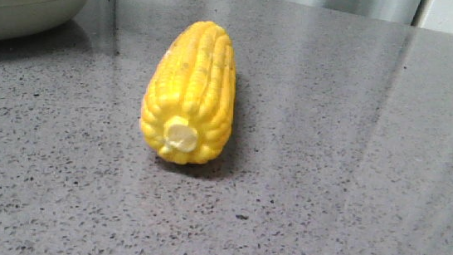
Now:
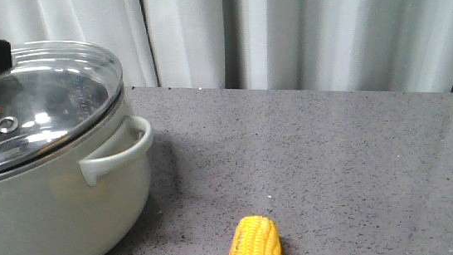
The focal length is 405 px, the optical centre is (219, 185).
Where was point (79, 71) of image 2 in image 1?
out of view
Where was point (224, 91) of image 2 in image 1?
out of view
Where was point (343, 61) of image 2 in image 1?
out of view
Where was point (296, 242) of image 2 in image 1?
[247, 77]
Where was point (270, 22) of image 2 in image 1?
out of view
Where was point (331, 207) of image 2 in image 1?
[288, 63]
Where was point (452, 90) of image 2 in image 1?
[411, 25]
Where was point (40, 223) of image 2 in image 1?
out of view
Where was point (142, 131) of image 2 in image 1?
out of view
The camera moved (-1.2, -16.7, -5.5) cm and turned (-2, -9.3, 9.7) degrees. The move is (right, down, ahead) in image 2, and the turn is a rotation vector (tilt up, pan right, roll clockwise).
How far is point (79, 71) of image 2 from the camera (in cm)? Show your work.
In image 1: out of view, so can't triangulate
Depth by eye ~ 42.7 cm
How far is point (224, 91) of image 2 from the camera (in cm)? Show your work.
In image 1: out of view, so can't triangulate
Depth by eye ~ 64.8 cm
